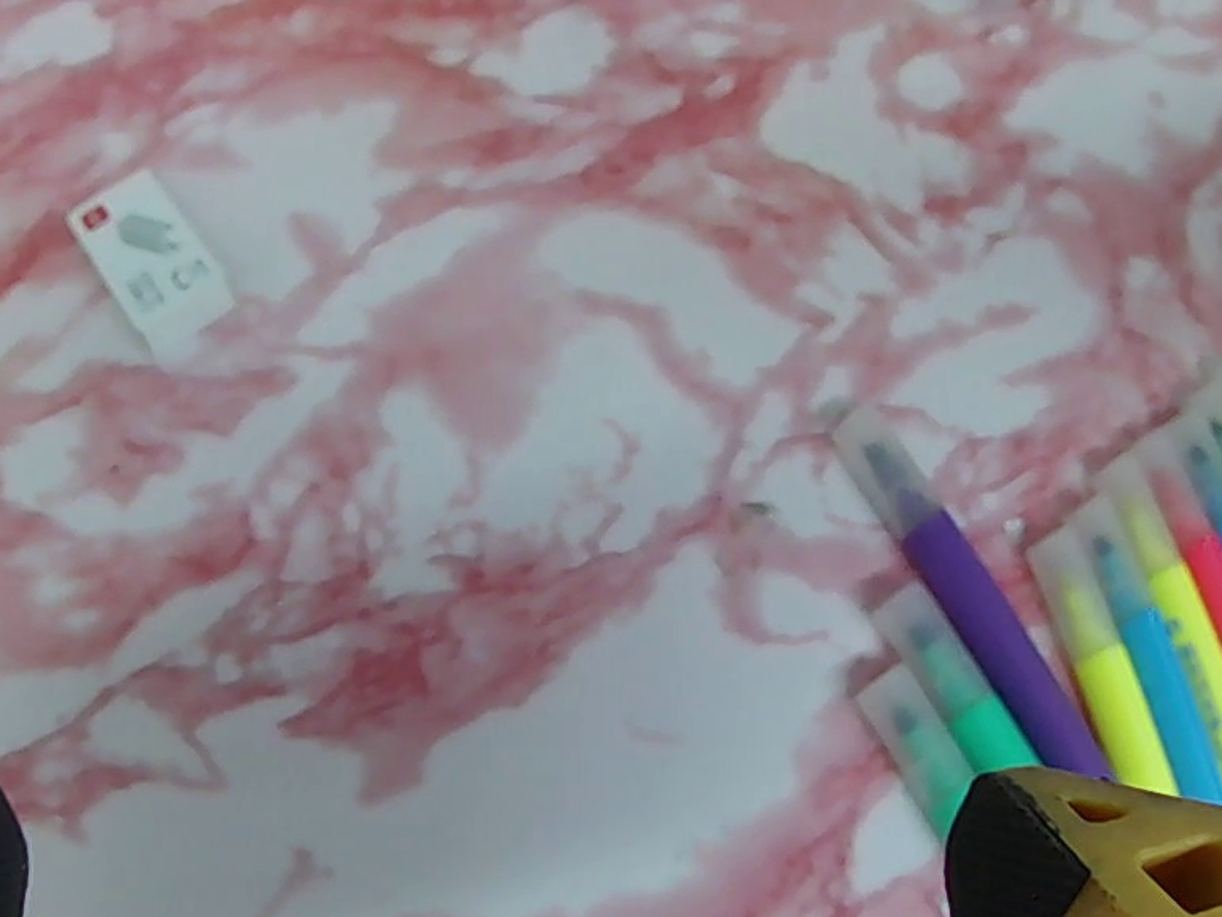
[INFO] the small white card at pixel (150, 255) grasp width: 30 mm
